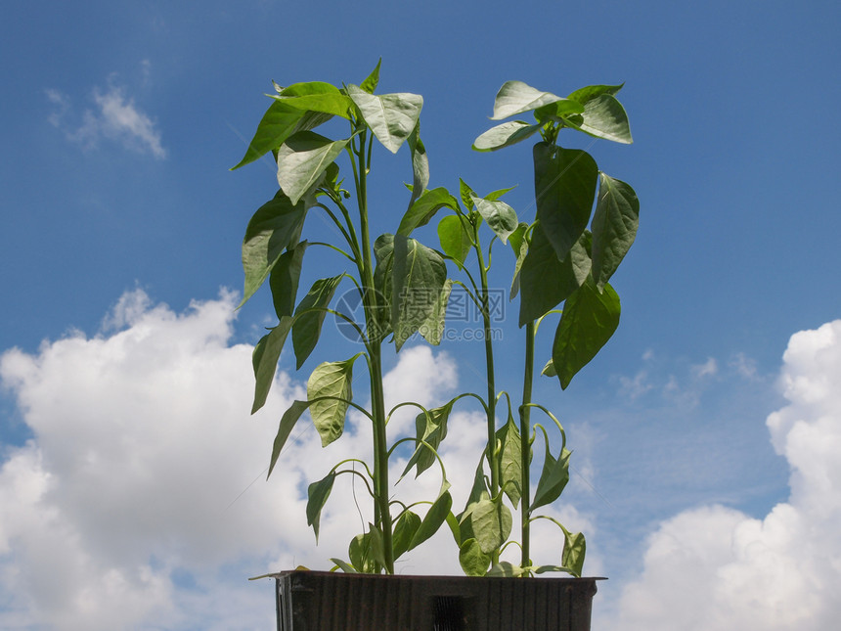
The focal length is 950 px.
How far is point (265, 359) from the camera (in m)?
0.538
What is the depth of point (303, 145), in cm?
51.9
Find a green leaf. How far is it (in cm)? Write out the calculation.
Location: (269, 239)
Endpoints: (240, 305), (288, 198)
Apparent size = √((288 - 240)² + (305 - 198)²) = 117 px
True size ≈ 6.4 cm
Distance from the camera = focal length · true size / apparent size = 950 · 6.4 / 117 = 52.0 cm
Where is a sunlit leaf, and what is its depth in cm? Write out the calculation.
Location: (584, 329)
Endpoints: (560, 385), (606, 284)
Apparent size = √((606 - 560)² + (385 - 284)²) = 111 px
True size ≈ 6.5 cm
Distance from the camera = focal length · true size / apparent size = 950 · 6.5 / 111 = 55.6 cm
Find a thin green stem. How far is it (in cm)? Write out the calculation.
Location: (375, 360)
Endpoints: (359, 137), (386, 571)
Apparent size = √((386 - 359)² + (571 - 137)²) = 435 px
True size ≈ 24.8 cm
Distance from the camera = focal length · true size / apparent size = 950 · 24.8 / 435 = 54.2 cm
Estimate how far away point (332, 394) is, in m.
0.601
